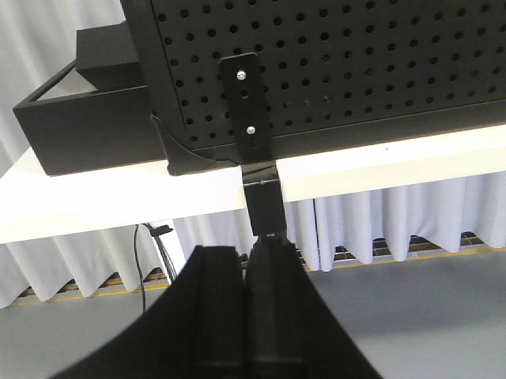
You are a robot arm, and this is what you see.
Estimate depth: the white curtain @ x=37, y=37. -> Approximately 99.7 cm
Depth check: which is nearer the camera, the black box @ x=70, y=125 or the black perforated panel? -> The black perforated panel
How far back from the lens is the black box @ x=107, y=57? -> Approximately 34.4 cm
